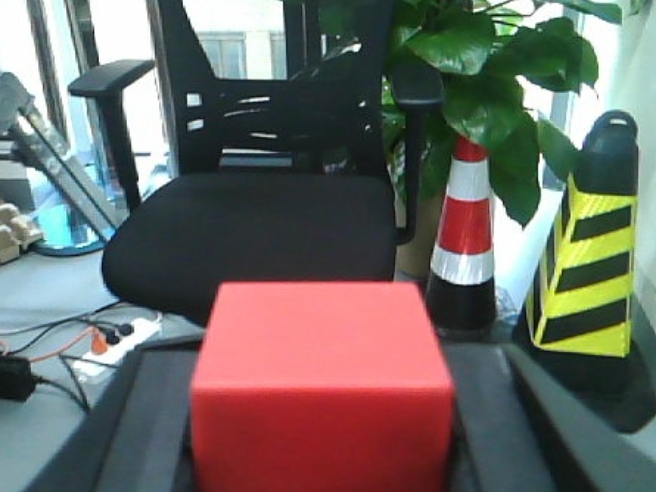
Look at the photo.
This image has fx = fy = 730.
**Question:** So which is further, the spot at (643, 413) or the magnetic block at (323, 436)? Tell me briefly.
**Answer:** Looks like the spot at (643, 413).

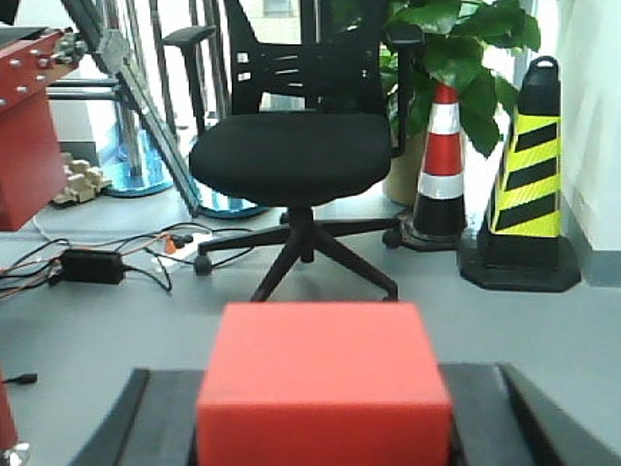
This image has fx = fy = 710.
**Question:** So which is further, the spot at (354, 216) or the magnetic block at (324, 438)? Tell me briefly.
**Answer:** Looks like the spot at (354, 216).

